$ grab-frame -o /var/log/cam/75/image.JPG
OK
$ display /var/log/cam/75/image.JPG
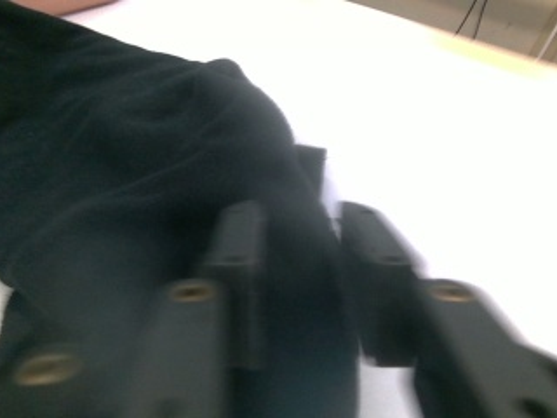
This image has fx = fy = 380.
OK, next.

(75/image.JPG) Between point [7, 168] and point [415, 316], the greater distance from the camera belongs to point [7, 168].
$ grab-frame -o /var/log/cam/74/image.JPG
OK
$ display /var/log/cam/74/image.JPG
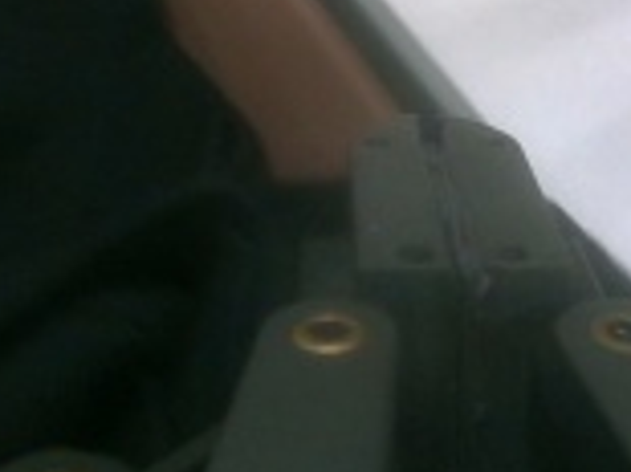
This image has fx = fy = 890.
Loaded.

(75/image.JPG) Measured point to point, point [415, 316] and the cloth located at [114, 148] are 15.0 cm apart.
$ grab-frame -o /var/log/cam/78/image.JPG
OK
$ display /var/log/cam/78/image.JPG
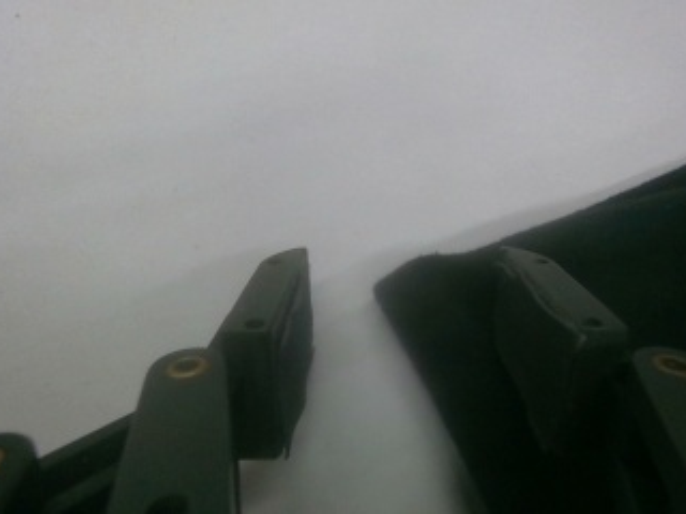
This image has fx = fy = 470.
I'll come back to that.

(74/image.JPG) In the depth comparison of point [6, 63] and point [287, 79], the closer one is point [287, 79].
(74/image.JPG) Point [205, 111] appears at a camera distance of 22.8 cm.
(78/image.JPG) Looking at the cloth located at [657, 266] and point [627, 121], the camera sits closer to the cloth located at [657, 266].
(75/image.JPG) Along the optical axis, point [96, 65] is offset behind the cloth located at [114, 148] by 3.3 cm.
